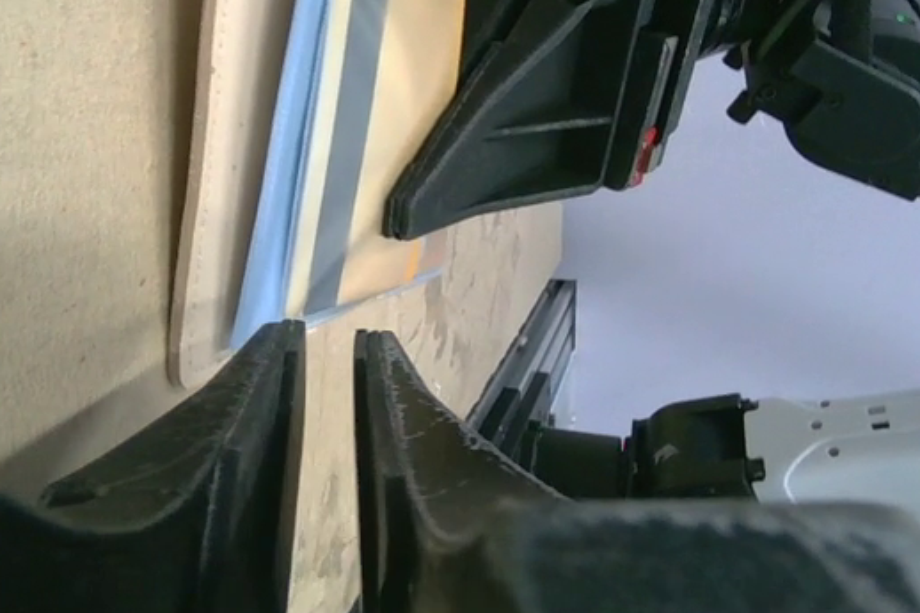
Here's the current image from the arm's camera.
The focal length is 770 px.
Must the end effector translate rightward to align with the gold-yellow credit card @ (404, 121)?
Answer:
Yes.
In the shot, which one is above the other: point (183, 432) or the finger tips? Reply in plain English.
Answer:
The finger tips appear above point (183, 432) in the shot.
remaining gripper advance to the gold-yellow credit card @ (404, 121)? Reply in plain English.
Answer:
Ignoring sideways offset, the gold-yellow credit card @ (404, 121) is ahead of the fingertips along the gripper's pointing direction by 71 mm.
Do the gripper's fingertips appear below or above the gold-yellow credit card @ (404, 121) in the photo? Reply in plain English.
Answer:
In the photo, the gripper's fingertips are below the gold-yellow credit card @ (404, 121).
